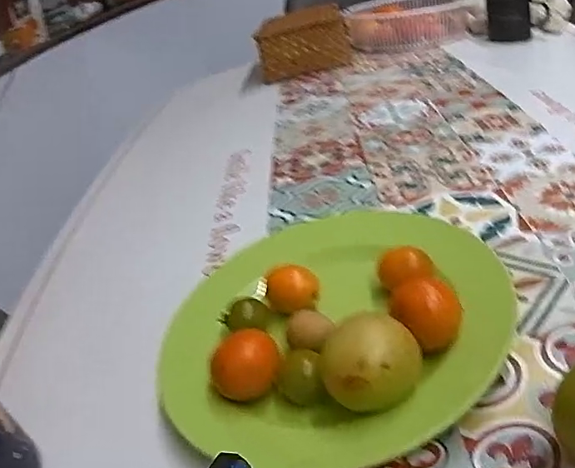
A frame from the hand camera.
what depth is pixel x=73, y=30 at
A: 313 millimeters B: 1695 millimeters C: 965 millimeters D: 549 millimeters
B
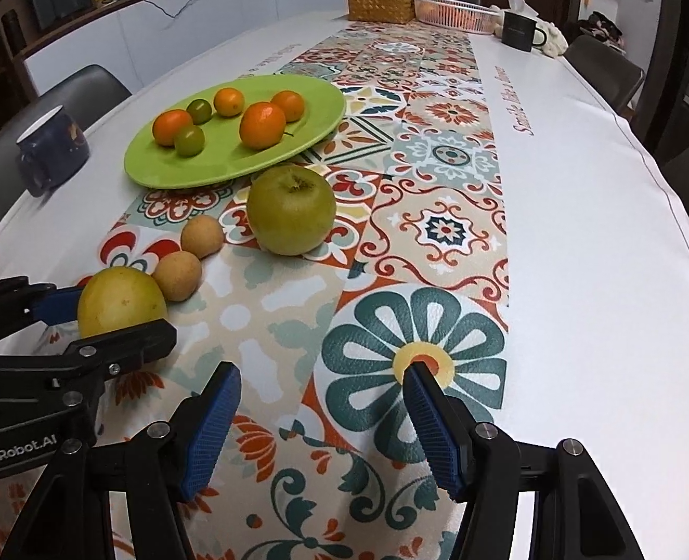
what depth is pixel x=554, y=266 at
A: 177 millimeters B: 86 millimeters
A
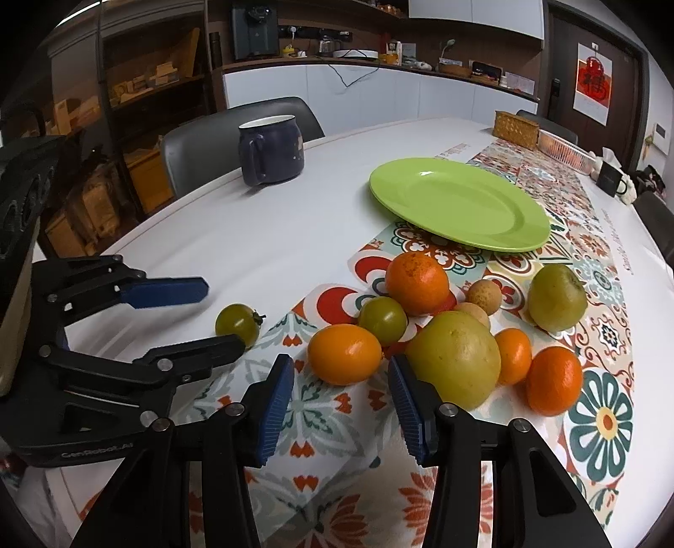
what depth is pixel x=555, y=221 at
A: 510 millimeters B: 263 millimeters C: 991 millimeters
B
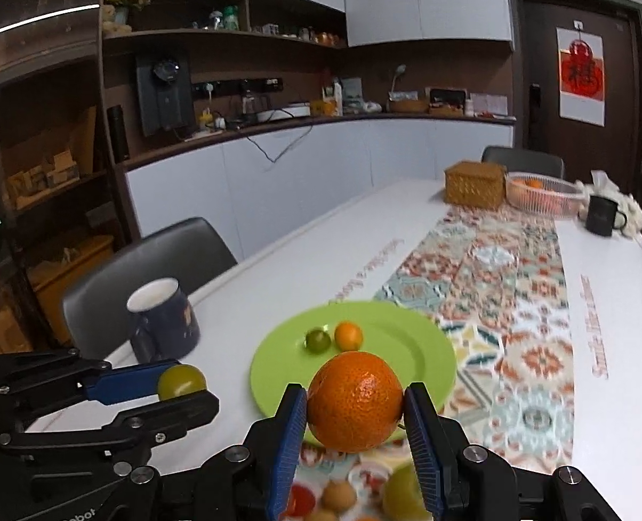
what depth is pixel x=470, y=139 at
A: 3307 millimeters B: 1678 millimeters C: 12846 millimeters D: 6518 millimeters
B
